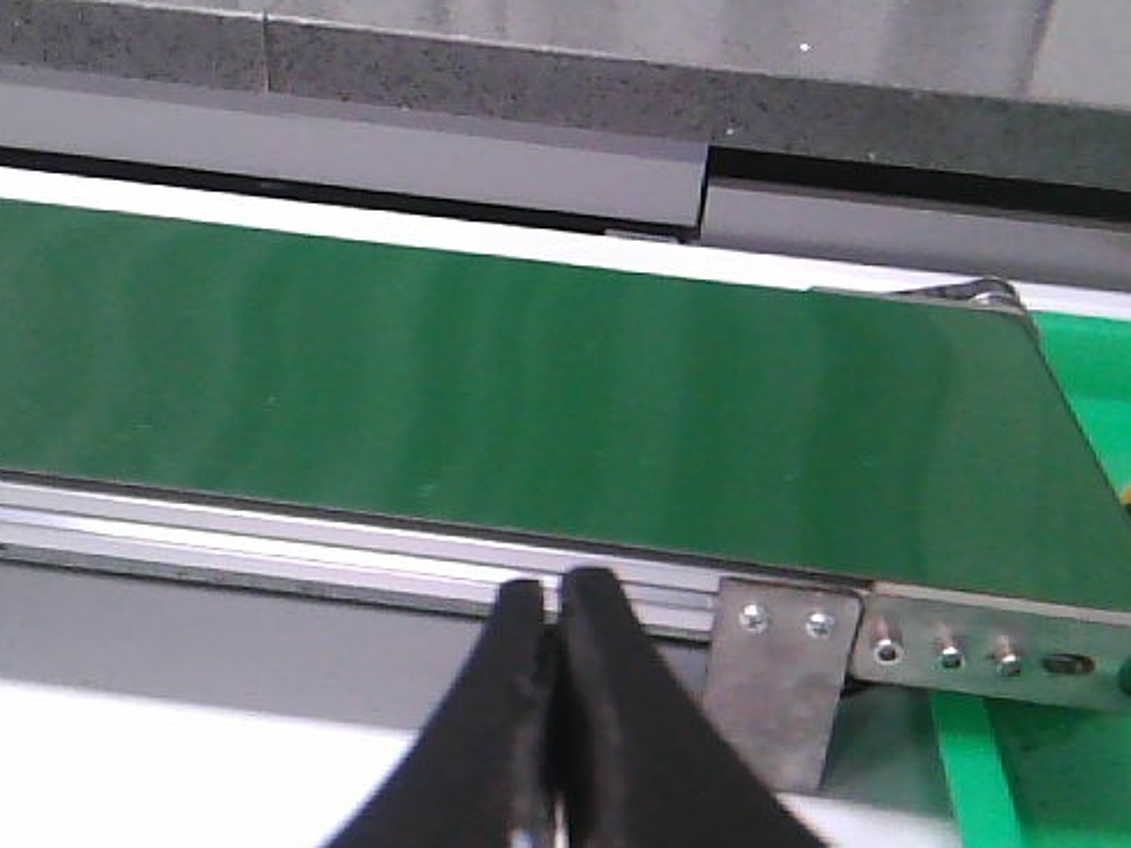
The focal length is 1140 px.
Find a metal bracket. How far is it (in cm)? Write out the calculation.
Location: (780, 636)
Endpoints: (710, 665), (838, 696)
Apparent span = sqrt((838 - 710)**2 + (696 - 665)**2) = 132 px
Actual span ~ 3.2 cm
Depth = focal length * actual span / apparent span = 1140 * 3.2 / 132 = 27.6 cm
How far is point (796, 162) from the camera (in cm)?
57.8
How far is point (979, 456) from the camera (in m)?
0.32
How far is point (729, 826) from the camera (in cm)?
7.1
